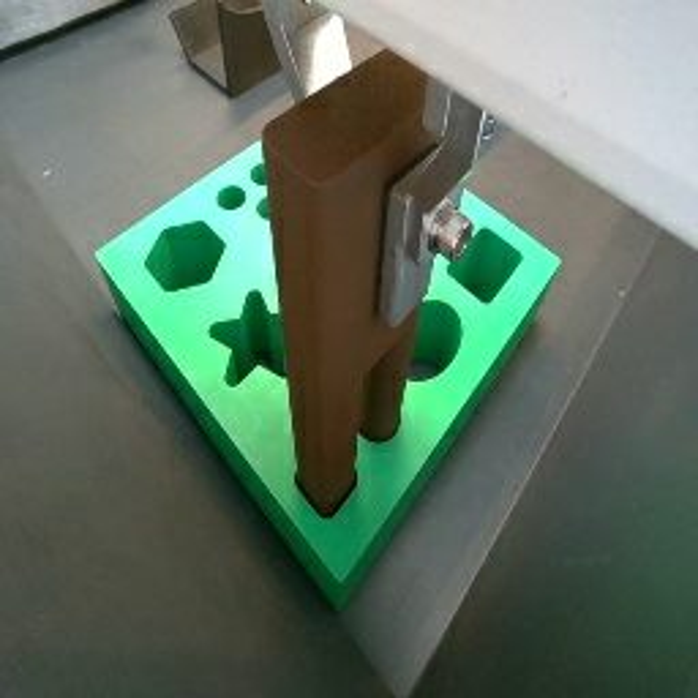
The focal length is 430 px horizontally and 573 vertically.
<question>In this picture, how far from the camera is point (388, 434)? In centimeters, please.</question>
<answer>about 22.6 centimeters</answer>
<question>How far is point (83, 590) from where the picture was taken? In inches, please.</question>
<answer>about 6.0 inches</answer>
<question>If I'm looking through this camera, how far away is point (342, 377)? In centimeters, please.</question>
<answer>about 15.8 centimeters</answer>
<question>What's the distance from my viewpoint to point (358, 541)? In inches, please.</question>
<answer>about 8.1 inches</answer>
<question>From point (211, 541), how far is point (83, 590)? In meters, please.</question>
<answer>about 0.066 meters</answer>
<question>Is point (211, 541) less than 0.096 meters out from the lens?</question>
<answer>no</answer>
